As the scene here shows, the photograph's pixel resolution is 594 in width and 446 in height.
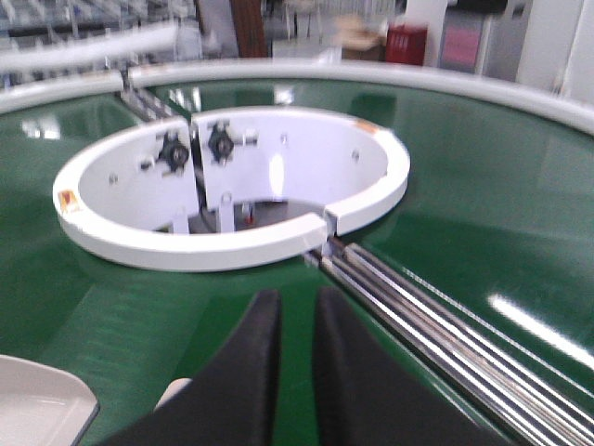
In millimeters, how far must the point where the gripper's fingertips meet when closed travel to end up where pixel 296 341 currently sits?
408

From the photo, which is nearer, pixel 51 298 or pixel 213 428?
pixel 213 428

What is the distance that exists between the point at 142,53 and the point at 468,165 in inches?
55.07

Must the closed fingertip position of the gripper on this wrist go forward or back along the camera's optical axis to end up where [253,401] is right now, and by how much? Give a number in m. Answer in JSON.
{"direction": "back", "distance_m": 0.051}

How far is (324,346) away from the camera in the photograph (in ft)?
0.331

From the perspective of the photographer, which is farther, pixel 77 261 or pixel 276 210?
pixel 276 210

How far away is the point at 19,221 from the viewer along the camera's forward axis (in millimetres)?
742

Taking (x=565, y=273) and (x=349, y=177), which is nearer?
(x=565, y=273)

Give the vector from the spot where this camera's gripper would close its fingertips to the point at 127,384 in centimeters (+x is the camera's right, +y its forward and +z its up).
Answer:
(-17.0, 34.1, -14.3)

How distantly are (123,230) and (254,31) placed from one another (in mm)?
1512

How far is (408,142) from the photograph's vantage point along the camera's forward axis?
3.411ft

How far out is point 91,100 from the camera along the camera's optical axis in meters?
1.328

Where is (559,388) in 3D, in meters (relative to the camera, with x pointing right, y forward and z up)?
(0.256, 0.453, -0.174)

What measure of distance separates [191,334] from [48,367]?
143mm

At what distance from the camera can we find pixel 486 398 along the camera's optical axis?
44.7cm

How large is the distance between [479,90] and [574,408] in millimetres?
1060

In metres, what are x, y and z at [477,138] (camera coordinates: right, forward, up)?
(0.408, 1.046, 0.162)

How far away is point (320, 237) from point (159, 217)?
0.528m

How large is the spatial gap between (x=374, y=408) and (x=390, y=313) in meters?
0.506

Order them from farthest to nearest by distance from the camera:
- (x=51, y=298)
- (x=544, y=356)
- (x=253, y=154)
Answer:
(x=253, y=154) → (x=51, y=298) → (x=544, y=356)

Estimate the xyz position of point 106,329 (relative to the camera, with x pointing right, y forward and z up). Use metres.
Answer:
(-0.219, 0.529, -0.136)

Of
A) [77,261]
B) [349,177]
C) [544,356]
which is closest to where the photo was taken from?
[544,356]

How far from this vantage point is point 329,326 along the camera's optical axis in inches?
3.81

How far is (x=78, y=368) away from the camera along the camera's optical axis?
1.572 ft

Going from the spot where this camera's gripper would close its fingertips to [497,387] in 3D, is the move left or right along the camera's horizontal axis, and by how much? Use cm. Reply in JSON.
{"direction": "right", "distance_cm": 19.6}

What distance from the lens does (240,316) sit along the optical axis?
546mm

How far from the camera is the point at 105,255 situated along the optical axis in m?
0.639
